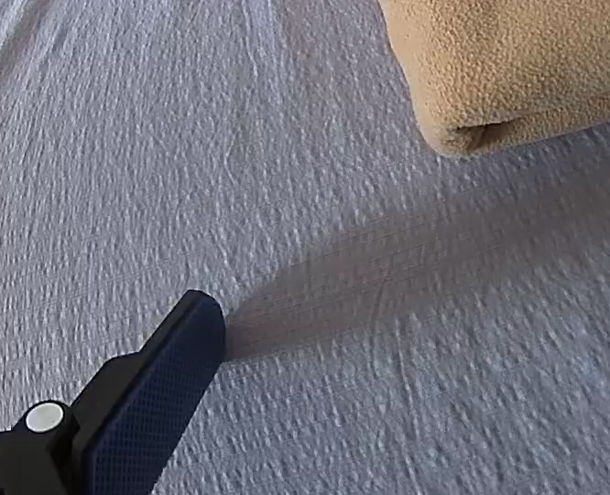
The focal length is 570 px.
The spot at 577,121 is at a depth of 0.12 meters.
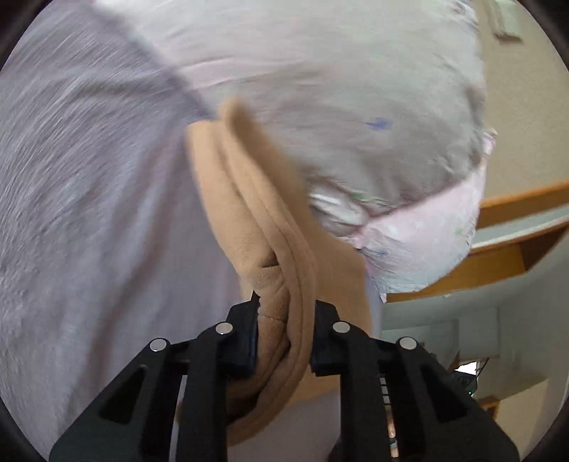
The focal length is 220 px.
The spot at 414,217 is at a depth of 0.41 meters.
